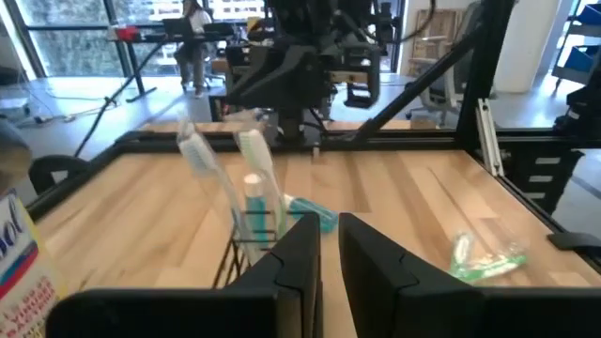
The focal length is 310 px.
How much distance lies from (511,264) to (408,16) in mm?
4171

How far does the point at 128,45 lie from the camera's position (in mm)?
3964

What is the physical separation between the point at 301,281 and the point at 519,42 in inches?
174.43

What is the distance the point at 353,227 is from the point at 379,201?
1.278 ft

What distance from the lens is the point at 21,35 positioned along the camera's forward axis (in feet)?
13.515

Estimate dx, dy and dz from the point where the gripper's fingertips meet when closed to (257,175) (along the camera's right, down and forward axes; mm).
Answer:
(-41, -17, 103)

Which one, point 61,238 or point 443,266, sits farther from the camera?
point 61,238

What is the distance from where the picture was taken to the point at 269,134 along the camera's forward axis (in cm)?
64.8

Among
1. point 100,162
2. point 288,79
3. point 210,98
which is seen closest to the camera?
point 288,79

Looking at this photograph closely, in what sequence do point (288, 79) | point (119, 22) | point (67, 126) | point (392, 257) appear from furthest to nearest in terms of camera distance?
point (119, 22)
point (67, 126)
point (288, 79)
point (392, 257)

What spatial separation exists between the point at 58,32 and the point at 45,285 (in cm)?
539.1

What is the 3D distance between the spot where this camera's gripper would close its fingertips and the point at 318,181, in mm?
416

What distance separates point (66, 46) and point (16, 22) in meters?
0.631

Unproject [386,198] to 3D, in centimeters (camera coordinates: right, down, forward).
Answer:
(13.0, 4.2, 47.3)

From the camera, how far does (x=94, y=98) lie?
3.770 m

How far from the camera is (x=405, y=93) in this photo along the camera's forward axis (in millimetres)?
578

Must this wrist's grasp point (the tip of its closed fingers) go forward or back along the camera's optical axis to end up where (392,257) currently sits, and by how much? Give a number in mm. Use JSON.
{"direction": "back", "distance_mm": 38}

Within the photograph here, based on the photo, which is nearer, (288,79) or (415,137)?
(288,79)

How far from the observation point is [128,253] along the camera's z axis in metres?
0.375

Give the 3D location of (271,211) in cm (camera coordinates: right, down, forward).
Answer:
(-2.3, 3.0, 22.9)

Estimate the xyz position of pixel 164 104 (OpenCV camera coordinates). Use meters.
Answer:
(-1.730, -0.845, 3.806)

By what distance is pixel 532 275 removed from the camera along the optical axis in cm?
33.0

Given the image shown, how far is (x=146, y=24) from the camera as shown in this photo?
146.74 inches

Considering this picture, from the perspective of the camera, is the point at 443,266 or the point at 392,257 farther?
the point at 443,266

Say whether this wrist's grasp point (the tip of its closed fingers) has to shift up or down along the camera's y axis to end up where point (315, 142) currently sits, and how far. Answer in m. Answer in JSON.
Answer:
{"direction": "up", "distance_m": 0.080}

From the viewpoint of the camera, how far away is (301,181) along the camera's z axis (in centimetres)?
52.6

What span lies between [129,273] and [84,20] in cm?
511.8
